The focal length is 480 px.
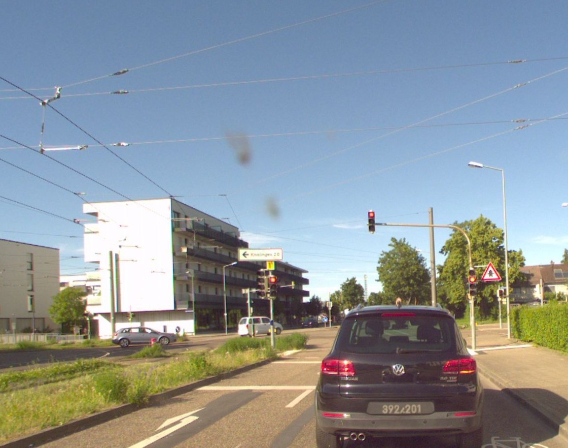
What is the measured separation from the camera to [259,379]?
11.4 metres

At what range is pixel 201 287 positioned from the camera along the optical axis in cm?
6826

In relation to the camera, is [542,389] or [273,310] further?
[273,310]

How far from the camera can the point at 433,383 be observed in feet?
14.3

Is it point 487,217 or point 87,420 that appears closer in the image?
point 87,420

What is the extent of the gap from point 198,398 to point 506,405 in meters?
5.59

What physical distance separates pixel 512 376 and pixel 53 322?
67.1 meters

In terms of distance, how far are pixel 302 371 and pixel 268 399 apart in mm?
4431

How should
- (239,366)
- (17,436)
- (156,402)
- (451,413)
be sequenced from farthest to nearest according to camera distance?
(239,366), (156,402), (17,436), (451,413)

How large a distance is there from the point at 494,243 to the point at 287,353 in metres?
34.1

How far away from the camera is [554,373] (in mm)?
9112

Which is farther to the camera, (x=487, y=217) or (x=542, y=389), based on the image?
(x=487, y=217)

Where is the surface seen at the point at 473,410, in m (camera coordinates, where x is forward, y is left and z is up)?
(4.25, -1.85, -1.80)

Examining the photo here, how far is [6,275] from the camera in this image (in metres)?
73.0

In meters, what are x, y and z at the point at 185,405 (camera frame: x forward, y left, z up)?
(8.50, 1.65, -3.10)

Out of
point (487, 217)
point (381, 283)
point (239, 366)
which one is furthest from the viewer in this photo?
point (381, 283)

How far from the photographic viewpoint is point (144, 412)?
26.6ft

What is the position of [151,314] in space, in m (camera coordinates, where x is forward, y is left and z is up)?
(63.47, 15.53, -11.29)

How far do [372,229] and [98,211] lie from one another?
52.2 m

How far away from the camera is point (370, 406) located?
174 inches

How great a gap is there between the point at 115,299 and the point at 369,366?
62172mm

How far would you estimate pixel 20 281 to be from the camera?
74890 mm

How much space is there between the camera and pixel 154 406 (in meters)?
8.61
